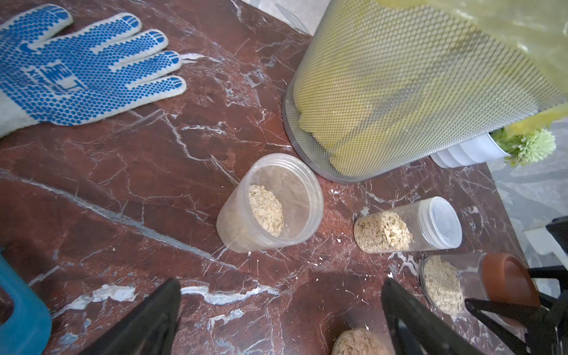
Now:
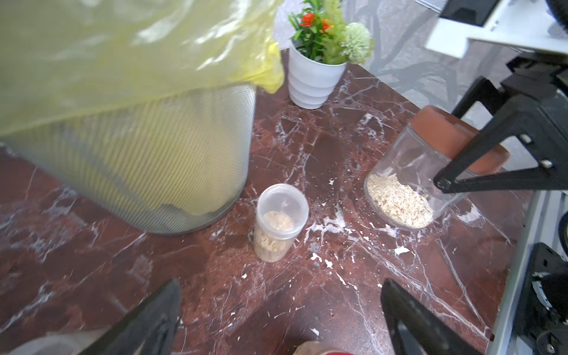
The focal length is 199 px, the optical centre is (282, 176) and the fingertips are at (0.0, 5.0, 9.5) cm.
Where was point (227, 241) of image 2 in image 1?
[338, 204]
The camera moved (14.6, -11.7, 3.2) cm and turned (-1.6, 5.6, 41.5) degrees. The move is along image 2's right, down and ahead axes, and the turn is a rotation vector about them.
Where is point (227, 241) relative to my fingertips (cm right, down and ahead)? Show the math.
Match in image 1: (338, 204)
Lens distortion: small
Without the rotation = (338, 204) rotated by (1.6, -5.6, -41.5) degrees = (321, 162)
Parallax in x = 321 - 227 = 94 px
Pixels from centre = 321 - 282 = 39 px
Depth = (focal length × move right - pixels from centre × move ahead) / parallax = (199 × 14.6 - 39 × 3.2) / 94 = (2905.4 - 124.8) / 94 = 2780.6 / 94 = 29.6 cm
Right of the camera ≈ -8.3 cm
Down from the camera ≈ 9.1 cm
Offset = (right, down, depth) - fingertips = (-8.3, 9.1, 29.6) - (0.0, 5.0, 9.5) = (-8.3, 4.1, 20.1) cm
Between the fingers? no
